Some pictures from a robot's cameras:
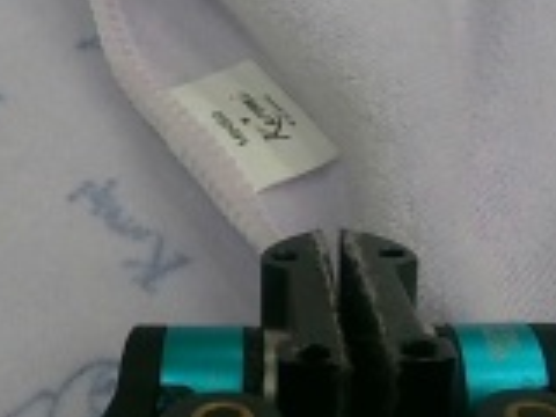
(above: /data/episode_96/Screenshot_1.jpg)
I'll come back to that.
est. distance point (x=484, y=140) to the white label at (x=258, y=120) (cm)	4
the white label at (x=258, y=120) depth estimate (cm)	15
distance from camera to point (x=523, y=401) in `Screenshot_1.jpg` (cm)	7
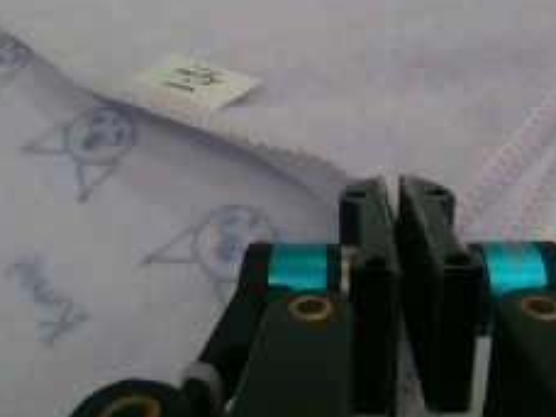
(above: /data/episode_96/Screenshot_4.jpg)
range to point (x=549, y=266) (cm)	7
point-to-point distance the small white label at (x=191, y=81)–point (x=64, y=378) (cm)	8
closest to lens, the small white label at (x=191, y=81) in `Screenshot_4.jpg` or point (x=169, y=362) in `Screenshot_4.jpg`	point (x=169, y=362) in `Screenshot_4.jpg`
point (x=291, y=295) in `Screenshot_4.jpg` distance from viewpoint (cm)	7
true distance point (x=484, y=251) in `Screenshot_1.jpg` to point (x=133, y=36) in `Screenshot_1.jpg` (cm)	8
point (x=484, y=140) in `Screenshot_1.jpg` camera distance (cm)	14
